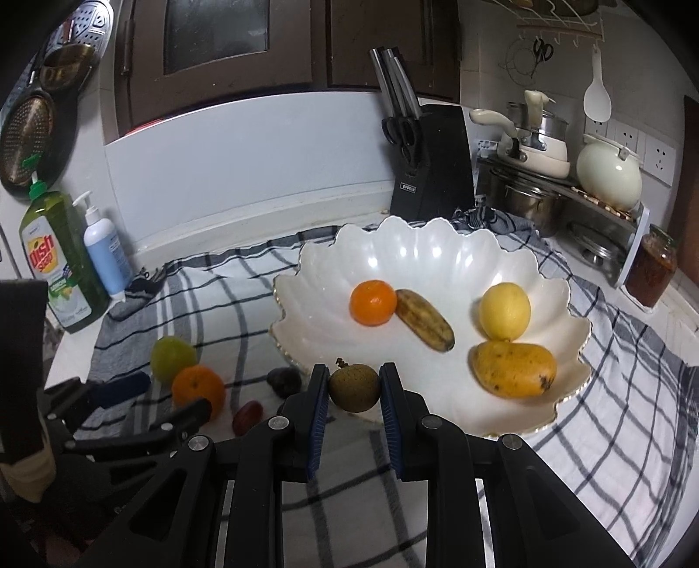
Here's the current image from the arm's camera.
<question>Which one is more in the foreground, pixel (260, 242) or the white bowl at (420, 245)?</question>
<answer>The white bowl at (420, 245)</answer>
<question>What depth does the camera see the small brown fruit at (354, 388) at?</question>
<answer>4.4 in</answer>
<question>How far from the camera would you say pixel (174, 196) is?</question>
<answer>13.8 in</answer>
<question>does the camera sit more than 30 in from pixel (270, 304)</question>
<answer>Nope</answer>
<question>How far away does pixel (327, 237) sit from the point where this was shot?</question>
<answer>16.7 in</answer>
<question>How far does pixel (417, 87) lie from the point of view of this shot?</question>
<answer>18.3 in</answer>
